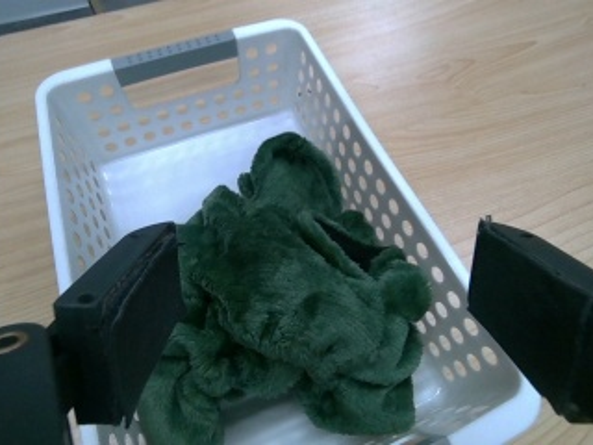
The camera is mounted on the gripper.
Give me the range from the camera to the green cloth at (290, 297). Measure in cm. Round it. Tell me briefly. The depth of the green cloth at (290, 297) is 17 centimetres.
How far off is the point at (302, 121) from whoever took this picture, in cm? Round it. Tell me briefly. From where the picture was taken, the point at (302, 121) is about 31 centimetres away.
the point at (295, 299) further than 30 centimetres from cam No
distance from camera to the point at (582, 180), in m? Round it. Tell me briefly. The distance from the camera to the point at (582, 180) is 0.31 metres.
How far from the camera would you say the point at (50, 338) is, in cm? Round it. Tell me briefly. From where the picture was taken, the point at (50, 338) is about 6 centimetres away.
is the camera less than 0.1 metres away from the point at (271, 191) No
